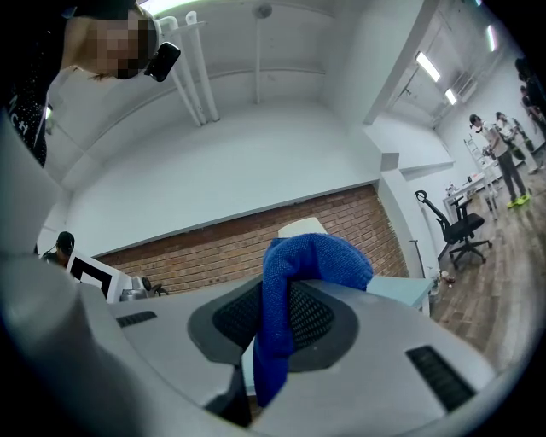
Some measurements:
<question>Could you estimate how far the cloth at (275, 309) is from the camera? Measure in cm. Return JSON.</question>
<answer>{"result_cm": 8.5}</answer>
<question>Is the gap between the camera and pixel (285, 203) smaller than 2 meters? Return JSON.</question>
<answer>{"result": true}</answer>
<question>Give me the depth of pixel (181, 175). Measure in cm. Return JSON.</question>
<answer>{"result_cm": 111.2}</answer>
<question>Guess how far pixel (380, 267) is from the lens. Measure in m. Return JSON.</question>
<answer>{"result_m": 1.036}</answer>
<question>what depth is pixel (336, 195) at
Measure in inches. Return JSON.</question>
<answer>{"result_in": 49.9}</answer>
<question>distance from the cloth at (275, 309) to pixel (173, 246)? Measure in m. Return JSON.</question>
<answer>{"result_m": 1.360}</answer>
